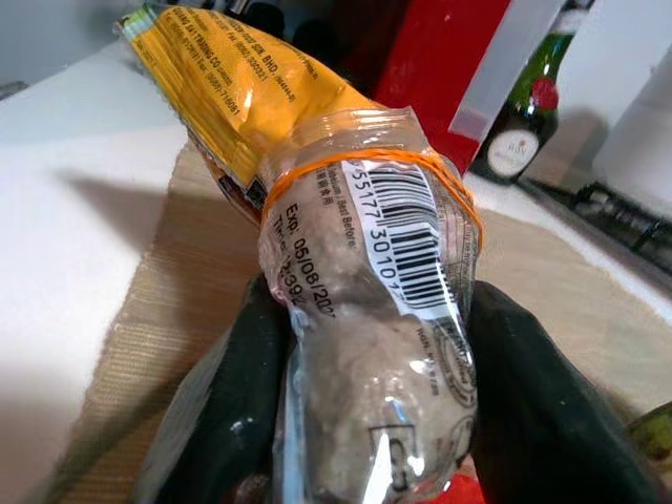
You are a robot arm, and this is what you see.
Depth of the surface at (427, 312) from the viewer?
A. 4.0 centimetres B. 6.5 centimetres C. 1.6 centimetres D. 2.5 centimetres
B. 6.5 centimetres
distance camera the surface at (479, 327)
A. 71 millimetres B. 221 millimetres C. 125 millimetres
A. 71 millimetres
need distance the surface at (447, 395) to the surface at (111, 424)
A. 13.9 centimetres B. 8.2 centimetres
B. 8.2 centimetres
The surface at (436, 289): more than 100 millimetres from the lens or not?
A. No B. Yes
A. No
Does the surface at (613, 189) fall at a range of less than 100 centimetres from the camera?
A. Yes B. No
A. Yes
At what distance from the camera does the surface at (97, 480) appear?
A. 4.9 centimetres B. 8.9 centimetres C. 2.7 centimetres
B. 8.9 centimetres
